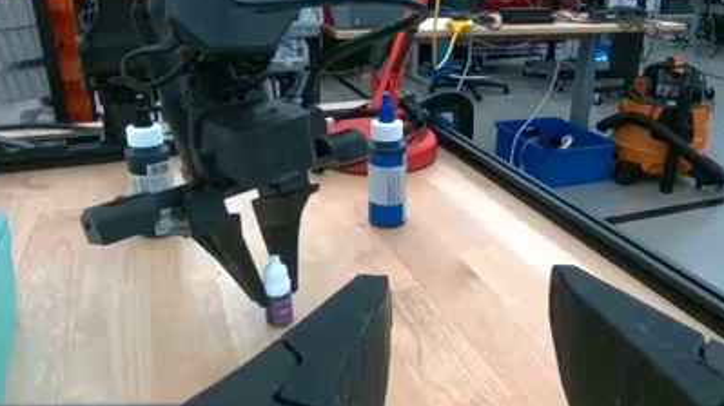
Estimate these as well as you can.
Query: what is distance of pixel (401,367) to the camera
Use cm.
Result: 35.9
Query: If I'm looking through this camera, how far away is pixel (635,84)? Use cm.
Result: 281.2
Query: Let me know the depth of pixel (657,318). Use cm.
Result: 7.7
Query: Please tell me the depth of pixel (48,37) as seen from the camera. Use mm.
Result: 2468
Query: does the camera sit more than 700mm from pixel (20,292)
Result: no
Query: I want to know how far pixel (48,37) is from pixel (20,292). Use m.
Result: 2.381
